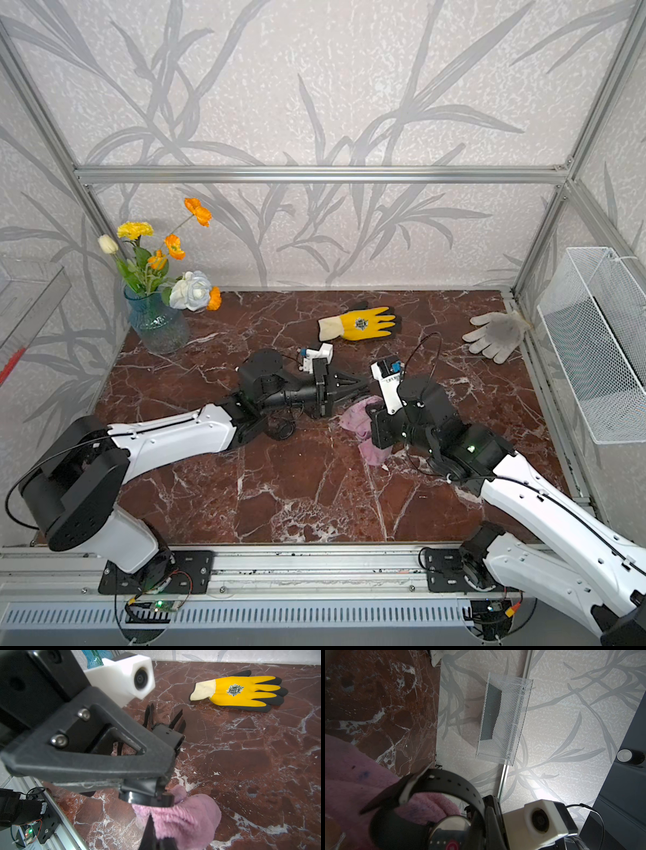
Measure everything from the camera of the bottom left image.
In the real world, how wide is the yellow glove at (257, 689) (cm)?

9.8cm wide.

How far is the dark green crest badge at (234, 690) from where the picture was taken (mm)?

Depth: 332mm.

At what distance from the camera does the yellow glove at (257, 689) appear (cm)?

Depth: 31.4cm.

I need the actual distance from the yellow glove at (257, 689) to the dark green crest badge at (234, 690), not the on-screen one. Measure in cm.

It's about 5.4cm.

